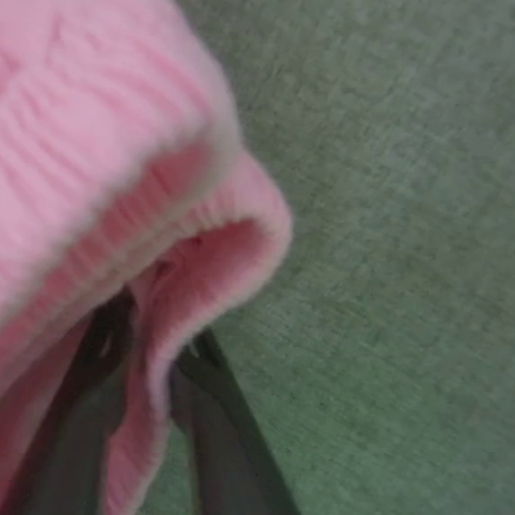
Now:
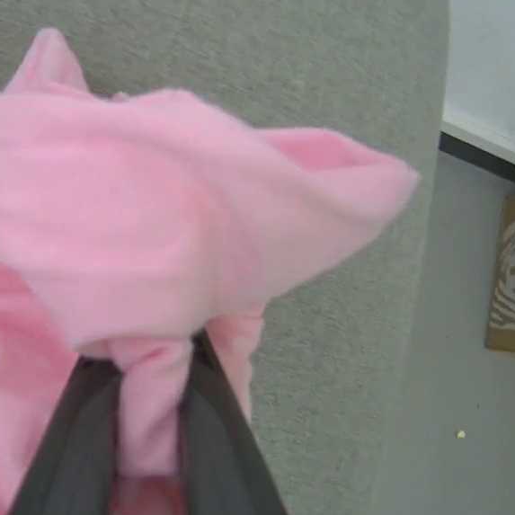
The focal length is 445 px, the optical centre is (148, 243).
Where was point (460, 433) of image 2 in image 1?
out of view
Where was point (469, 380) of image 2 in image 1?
out of view
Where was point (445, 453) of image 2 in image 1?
out of view
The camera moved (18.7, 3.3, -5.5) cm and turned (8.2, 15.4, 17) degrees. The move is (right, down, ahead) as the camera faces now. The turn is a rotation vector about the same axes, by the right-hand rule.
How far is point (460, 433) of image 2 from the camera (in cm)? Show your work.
In image 1: out of view, so can't triangulate
Depth ≈ 64.9 cm
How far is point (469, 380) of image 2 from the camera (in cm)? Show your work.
In image 1: out of view, so can't triangulate
Depth ≈ 66.8 cm
